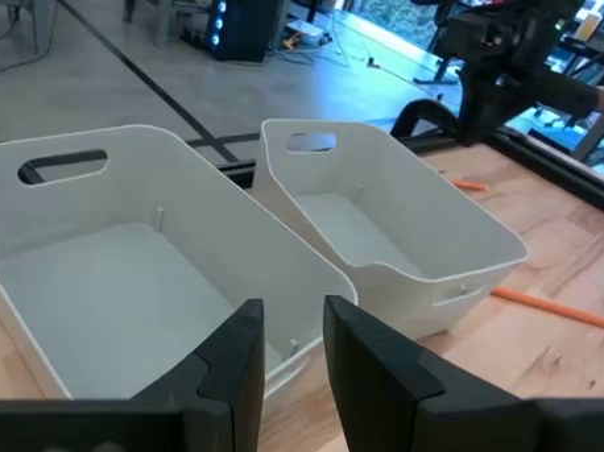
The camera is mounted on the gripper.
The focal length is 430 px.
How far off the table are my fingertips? about 143 mm
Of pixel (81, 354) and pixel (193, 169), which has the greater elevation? pixel (193, 169)
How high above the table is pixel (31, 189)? about 48 mm
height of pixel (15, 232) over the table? about 20 mm
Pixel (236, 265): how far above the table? about 33 mm
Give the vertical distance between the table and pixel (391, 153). about 67 mm
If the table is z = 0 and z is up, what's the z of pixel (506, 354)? about 0 mm
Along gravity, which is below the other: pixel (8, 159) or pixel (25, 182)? pixel (25, 182)
